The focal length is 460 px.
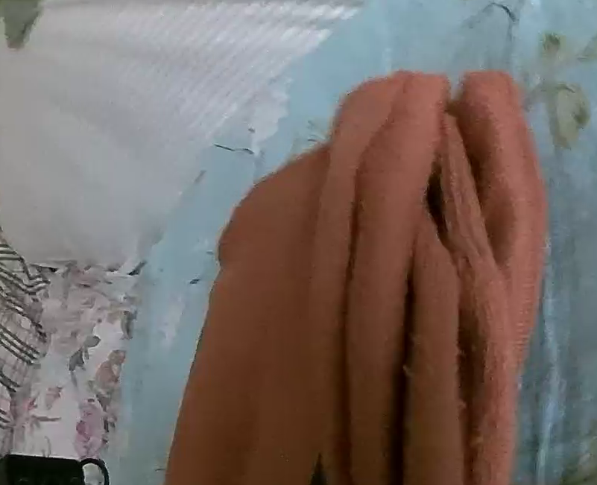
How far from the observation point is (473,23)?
200mm

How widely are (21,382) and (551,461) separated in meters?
0.94

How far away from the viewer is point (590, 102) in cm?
11.4

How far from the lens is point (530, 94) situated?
0.14 m

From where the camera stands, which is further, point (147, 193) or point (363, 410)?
point (147, 193)

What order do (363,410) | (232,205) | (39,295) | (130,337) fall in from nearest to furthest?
(363,410) → (232,205) → (130,337) → (39,295)

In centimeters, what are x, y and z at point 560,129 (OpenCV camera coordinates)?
(7.7, -3.9, 12.2)

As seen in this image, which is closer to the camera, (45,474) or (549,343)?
(549,343)

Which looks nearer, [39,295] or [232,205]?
[232,205]

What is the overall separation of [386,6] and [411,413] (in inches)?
11.70

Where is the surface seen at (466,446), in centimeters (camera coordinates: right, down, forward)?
(3.3, 4.0, 7.9)

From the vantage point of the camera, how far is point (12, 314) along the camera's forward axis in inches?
31.55

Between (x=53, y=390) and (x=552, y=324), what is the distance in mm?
825

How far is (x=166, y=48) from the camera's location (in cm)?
39.6

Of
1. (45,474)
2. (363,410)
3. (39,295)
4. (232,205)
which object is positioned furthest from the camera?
(39,295)

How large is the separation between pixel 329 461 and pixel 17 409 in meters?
0.87

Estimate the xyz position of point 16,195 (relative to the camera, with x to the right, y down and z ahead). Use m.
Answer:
(-0.462, -0.100, 0.648)

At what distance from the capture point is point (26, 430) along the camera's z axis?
689 mm

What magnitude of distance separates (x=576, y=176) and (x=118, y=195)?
0.58 m

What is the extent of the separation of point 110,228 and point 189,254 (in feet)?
0.81

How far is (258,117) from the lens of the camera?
1.365ft

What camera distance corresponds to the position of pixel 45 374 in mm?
733

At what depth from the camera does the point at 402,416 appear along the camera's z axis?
3.48 inches
